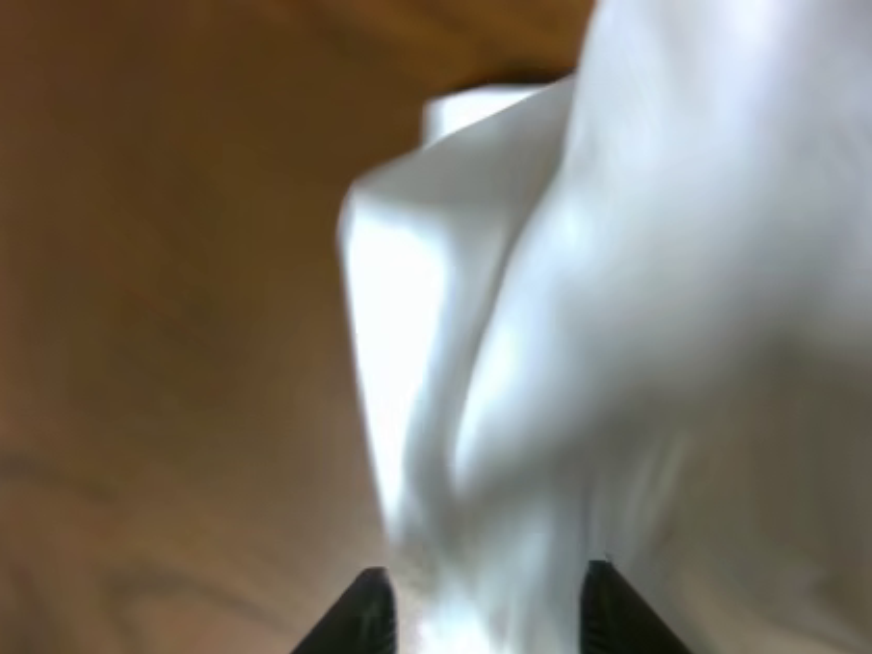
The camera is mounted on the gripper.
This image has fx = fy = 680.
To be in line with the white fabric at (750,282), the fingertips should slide 65 mm right.
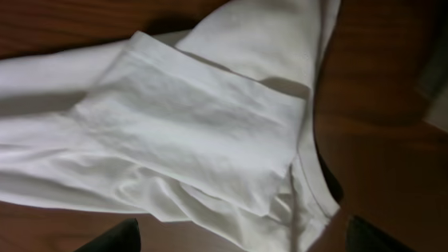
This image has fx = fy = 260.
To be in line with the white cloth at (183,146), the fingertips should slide 55 mm left.
